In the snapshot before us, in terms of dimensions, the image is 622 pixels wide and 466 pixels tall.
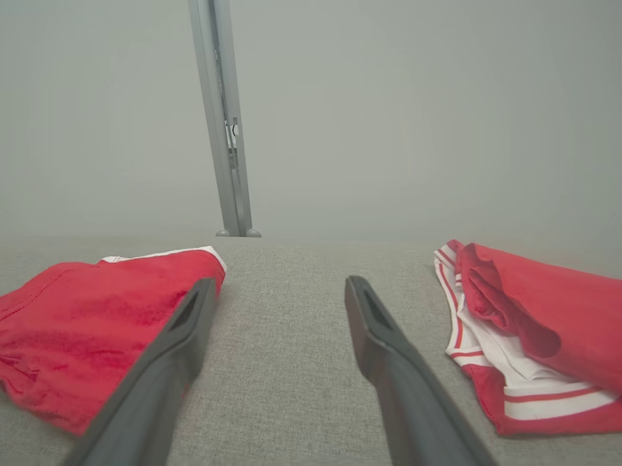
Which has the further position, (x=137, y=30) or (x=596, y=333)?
(x=137, y=30)

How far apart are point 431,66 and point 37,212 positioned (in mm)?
1027

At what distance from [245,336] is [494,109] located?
620mm

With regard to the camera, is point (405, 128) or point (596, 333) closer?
point (596, 333)

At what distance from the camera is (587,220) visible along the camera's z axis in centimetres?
68.8

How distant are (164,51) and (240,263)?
52.1cm

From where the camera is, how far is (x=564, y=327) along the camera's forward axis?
217 mm

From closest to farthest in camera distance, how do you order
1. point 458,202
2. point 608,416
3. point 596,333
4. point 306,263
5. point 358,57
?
point 608,416 → point 596,333 → point 306,263 → point 358,57 → point 458,202

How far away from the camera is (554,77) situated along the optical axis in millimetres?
597

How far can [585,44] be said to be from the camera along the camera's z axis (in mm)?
572

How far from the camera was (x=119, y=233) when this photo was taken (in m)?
0.81

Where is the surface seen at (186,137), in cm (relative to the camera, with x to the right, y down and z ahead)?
(-27.7, -21.3, 69.9)

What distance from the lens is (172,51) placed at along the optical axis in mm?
633

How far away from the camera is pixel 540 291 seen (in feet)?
0.89

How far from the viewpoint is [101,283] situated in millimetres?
222

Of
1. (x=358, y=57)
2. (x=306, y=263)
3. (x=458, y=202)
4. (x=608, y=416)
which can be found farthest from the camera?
(x=458, y=202)

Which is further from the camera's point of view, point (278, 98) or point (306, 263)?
point (278, 98)

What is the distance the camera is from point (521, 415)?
18.4 centimetres

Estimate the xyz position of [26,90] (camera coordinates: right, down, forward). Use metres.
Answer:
(-0.658, -0.334, 0.678)

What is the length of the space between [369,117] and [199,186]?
402mm

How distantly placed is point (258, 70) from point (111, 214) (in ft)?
1.72

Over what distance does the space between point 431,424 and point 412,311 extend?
0.807 feet

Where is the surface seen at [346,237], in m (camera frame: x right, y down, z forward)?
(0.082, 0.011, 0.769)
